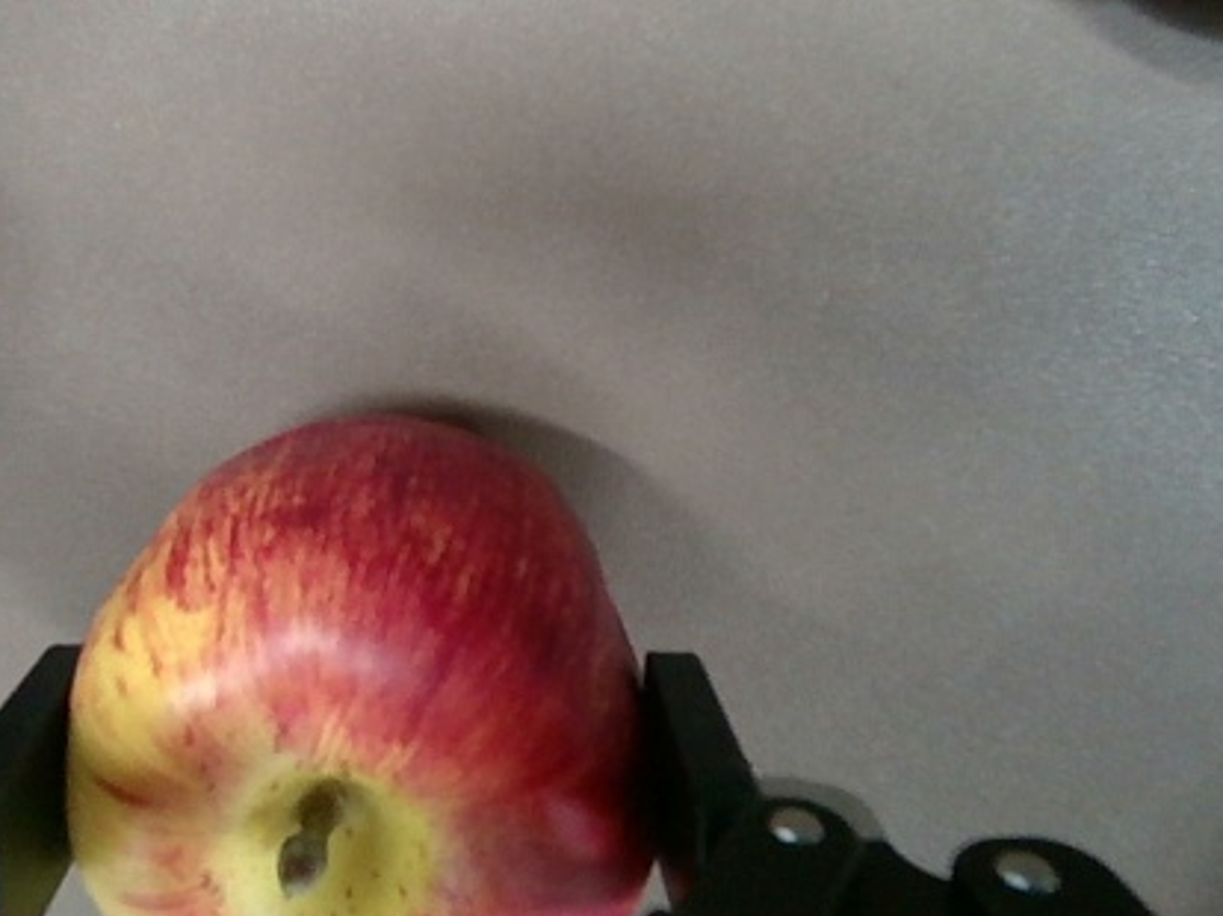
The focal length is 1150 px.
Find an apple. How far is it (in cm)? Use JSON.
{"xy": [353, 731], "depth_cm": 12.1}
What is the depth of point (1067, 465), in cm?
16.9
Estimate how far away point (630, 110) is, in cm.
16.4
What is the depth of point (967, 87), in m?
0.158
